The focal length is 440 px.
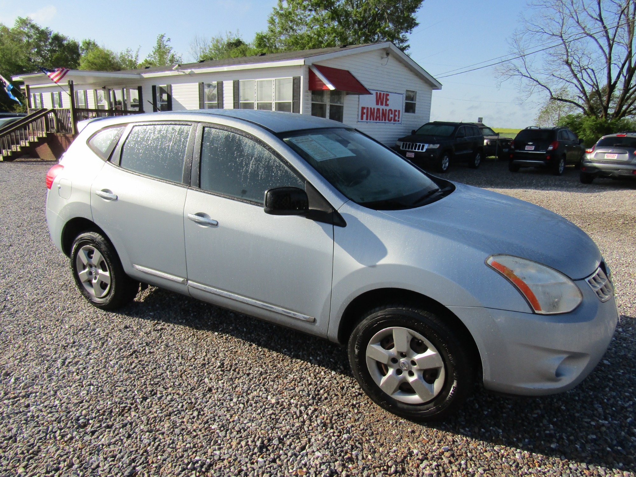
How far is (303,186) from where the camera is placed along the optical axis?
277 cm

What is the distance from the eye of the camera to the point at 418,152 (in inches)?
602

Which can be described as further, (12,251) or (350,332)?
(12,251)

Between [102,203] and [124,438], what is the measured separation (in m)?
1.98

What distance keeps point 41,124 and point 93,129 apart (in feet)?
56.5

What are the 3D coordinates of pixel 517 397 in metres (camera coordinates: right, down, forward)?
(1.06, 0.84, 2.30)

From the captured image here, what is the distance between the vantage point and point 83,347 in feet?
11.0

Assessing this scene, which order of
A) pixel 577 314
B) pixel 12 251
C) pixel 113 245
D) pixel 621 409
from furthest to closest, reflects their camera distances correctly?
pixel 12 251 → pixel 113 245 → pixel 621 409 → pixel 577 314

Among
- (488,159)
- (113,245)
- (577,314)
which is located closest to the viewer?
(577,314)

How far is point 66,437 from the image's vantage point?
7.91 ft

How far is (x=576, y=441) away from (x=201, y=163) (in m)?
2.96

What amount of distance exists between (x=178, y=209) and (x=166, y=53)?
209ft

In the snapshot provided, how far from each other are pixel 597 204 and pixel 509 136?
35.4 meters

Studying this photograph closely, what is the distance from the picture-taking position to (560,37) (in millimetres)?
25500

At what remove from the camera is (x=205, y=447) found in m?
2.34

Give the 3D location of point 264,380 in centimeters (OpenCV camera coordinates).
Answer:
(-36, 96, 295)

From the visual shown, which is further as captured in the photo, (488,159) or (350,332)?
(488,159)

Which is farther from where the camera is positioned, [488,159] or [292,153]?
[488,159]

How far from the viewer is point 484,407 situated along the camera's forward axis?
2734mm

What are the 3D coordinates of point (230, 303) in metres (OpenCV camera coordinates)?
(-0.63, 0.46, 3.12)

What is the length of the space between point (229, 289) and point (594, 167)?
12897mm

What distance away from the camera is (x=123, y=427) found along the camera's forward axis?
2.48 metres

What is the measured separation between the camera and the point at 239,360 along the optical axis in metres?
3.20
